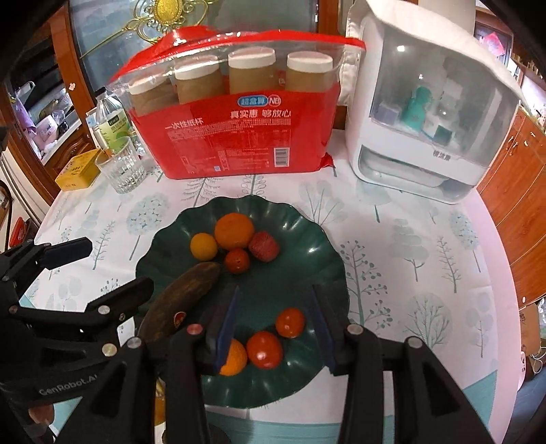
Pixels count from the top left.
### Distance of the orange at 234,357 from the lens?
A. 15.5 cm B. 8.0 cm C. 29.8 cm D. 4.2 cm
A

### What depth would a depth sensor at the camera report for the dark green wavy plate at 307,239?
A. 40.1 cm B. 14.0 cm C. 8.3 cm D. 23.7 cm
D

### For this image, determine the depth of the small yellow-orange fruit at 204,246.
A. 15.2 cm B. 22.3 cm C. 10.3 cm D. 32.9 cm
B

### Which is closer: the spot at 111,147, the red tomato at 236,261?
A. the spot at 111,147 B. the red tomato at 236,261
B

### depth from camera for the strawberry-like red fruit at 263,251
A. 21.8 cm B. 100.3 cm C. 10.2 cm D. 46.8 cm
A

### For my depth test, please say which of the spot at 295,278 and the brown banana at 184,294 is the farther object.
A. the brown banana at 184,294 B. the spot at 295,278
B

